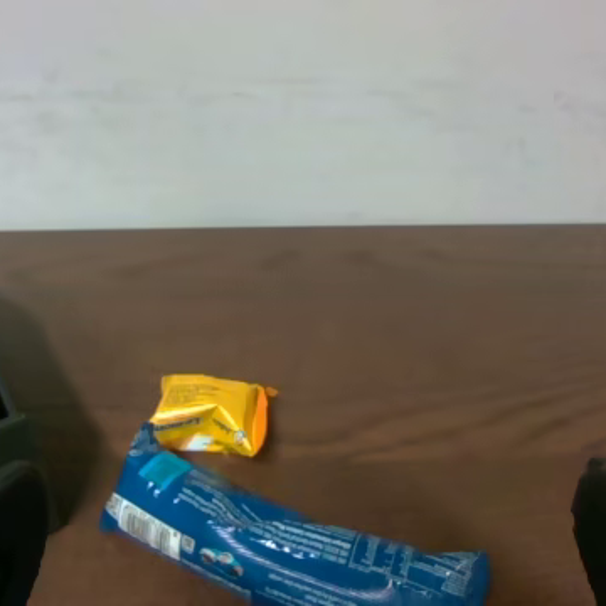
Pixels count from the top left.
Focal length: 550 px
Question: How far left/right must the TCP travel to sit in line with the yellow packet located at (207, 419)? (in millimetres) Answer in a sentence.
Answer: The left-right offset of the yellow packet located at (207, 419) with respect to the end effector is 57 mm to the left.

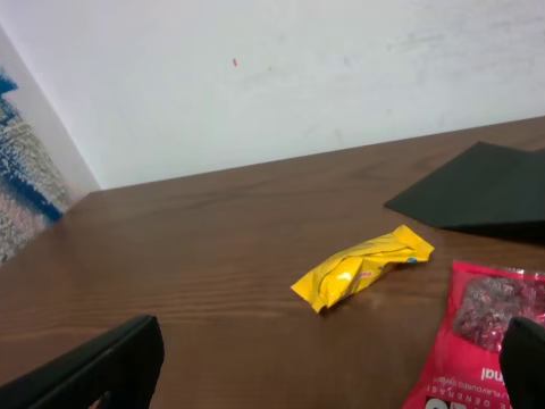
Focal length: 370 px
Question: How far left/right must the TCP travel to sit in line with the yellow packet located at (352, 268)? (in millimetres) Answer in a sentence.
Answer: The left-right offset of the yellow packet located at (352, 268) with respect to the end effector is 21 mm to the right.

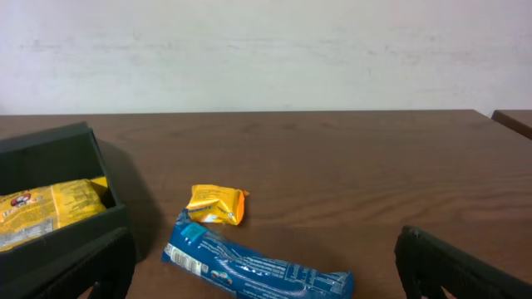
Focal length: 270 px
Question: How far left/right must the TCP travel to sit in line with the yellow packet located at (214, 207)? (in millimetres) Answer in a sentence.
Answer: The left-right offset of the yellow packet located at (214, 207) with respect to the end effector is 57 mm to the left.

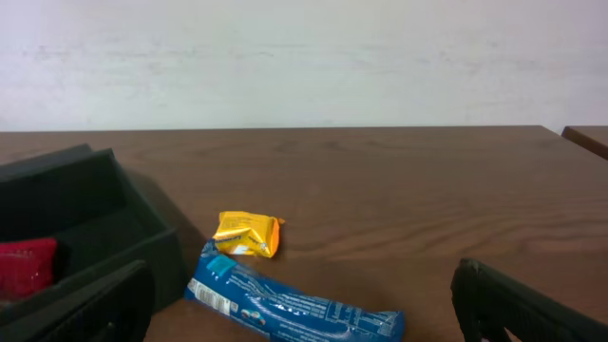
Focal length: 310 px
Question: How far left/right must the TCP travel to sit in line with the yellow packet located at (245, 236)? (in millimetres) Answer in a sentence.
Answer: The left-right offset of the yellow packet located at (245, 236) with respect to the end effector is 57 mm to the left.

